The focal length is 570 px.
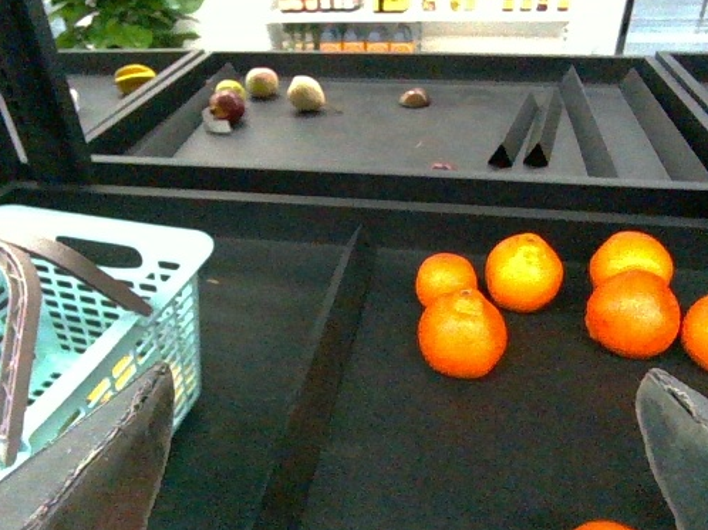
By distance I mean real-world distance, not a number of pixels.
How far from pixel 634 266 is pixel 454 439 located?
12.04 inches

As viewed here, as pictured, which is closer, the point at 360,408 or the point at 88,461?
the point at 88,461

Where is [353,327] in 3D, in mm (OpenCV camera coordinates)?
(-1, 76, 689)

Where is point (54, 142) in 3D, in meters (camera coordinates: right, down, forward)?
(-0.478, -0.195, 0.900)

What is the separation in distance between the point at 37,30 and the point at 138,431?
93.2cm

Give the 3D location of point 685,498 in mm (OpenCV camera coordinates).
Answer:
(52, 36, 87)

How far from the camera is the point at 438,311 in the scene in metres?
0.623

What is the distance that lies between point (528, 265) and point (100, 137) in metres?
1.181

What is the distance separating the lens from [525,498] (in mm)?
514

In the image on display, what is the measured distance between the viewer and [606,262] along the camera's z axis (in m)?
0.700

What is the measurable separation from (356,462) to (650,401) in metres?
0.493

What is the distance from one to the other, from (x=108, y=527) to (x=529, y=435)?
54.8 centimetres

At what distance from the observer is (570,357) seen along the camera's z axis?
648 millimetres

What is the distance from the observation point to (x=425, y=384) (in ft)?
2.064

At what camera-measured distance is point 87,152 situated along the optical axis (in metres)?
0.938

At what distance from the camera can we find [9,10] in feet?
2.627

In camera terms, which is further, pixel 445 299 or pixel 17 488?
pixel 445 299

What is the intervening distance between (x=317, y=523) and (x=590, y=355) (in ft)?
1.176

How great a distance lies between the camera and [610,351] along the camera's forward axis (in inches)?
25.44

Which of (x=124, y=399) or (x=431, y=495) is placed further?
(x=431, y=495)

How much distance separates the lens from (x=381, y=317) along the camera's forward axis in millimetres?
727
